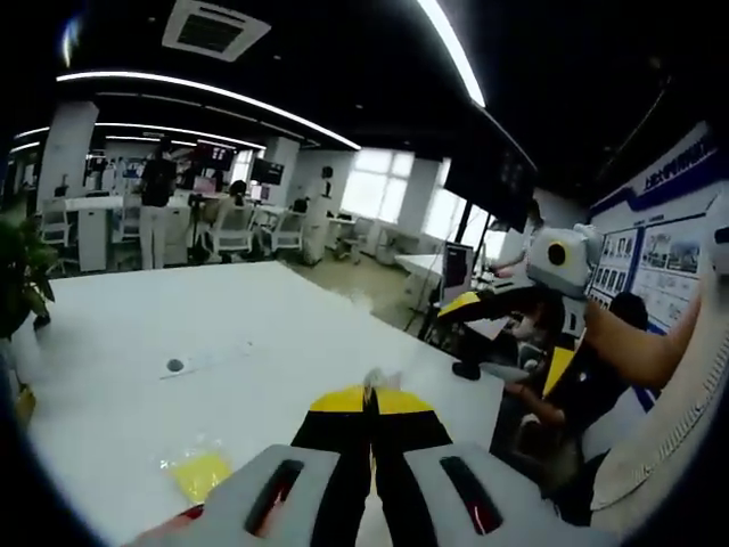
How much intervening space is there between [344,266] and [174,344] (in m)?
4.105

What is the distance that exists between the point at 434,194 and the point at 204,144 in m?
4.376

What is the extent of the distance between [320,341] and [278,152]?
651.1cm

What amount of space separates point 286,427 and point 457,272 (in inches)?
33.10

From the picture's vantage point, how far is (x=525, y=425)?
2.159ft

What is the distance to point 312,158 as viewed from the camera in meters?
6.311

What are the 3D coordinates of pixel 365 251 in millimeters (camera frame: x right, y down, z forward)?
(-99, -518, 5558)

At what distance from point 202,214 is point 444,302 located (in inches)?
130.90

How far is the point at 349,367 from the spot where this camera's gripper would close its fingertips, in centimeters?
49.9

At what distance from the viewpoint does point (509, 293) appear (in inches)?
9.09

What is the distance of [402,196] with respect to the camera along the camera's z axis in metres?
5.198

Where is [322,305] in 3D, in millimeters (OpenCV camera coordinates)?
(-174, 121, 890)

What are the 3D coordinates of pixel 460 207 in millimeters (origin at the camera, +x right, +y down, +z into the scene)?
(1877, -1350, 4583)

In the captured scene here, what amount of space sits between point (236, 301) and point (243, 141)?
6.729 meters

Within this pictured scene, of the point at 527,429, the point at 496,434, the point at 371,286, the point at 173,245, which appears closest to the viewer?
the point at 527,429

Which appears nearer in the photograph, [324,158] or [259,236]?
[259,236]

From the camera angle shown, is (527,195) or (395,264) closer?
(527,195)

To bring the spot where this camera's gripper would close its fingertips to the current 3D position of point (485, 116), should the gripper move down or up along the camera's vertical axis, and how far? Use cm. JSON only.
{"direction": "up", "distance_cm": 60.2}

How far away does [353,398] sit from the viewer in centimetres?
8.7

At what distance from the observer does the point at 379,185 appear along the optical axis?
5.444 m

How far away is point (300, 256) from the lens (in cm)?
402.7

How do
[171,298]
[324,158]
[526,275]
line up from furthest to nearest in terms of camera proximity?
[324,158] > [171,298] > [526,275]

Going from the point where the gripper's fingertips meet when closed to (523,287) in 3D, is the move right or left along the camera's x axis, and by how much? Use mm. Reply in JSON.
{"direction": "right", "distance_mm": 175}

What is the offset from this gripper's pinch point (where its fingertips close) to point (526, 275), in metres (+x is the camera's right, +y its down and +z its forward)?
(0.192, -0.049, 0.122)

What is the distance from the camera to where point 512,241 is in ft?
13.053

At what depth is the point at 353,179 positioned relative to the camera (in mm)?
5764

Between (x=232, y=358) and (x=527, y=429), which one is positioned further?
(x=527, y=429)
